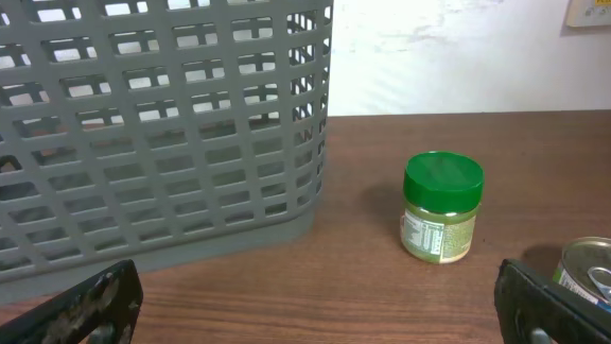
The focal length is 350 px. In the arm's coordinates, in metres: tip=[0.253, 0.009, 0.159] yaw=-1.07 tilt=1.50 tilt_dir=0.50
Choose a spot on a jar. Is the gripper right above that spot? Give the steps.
Jar: pixel (442, 174)
Where the gripper would land: below the image
Gap right in the image ≈ 0.099 m
Gap up in the image ≈ 0.183 m
Image right, in the arm's axes = (cos(yaw), sin(yaw)) = (cos(-1.07), sin(-1.07)) = (0.480, -0.877)
Image up, in the arm's axes = (-sin(yaw), cos(yaw)) = (0.877, 0.480)
Move = gap right × image right + gap up × image up = 0.099 × (0.480, -0.877) + 0.183 × (0.877, 0.480) = (0.208, 0.001) m
New position = tip + move = (0.253, 0.009) + (0.208, 0.001) = (0.461, 0.010) m
Length of the move = √(0.208² + 0.001²) = 0.208 m
Lined up (within 0.02 m)? 0.208 ≥ 0.02, so no
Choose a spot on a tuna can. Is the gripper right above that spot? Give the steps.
Tuna can: pixel (610, 271)
Where the gripper would land: below the image
Gap right in the image ≈ 0.213 m
Gap up in the image ≈ 0.118 m
Image right, in the arm's axes = (cos(yaw), sin(yaw)) = (cos(-1.07), sin(-1.07)) = (0.480, -0.877)
Image up, in the arm's axes = (-sin(yaw), cos(yaw)) = (0.877, 0.480)
Move = gap right × image right + gap up × image up = 0.213 × (0.480, -0.877) + 0.118 × (0.877, 0.480) = (0.206, -0.130) m
New position = tip + move = (0.253, 0.009) + (0.206, -0.130) = (0.459, -0.121) m
Length of the move = √(0.206² + (-0.130)²) = 0.244 m
Lined up (within 0.02 m)? 0.244 ≥ 0.02, so no
